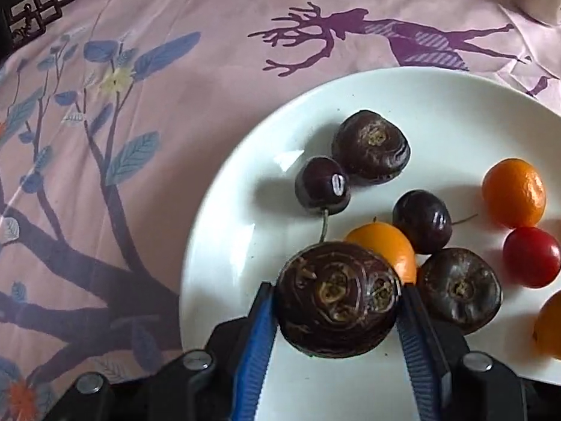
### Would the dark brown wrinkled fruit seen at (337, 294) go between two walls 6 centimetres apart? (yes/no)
yes

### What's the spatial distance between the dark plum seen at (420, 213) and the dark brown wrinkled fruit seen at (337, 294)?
7.0 centimetres

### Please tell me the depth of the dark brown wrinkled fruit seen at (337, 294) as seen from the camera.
10.8 centimetres

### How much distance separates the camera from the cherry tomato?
15.8 centimetres

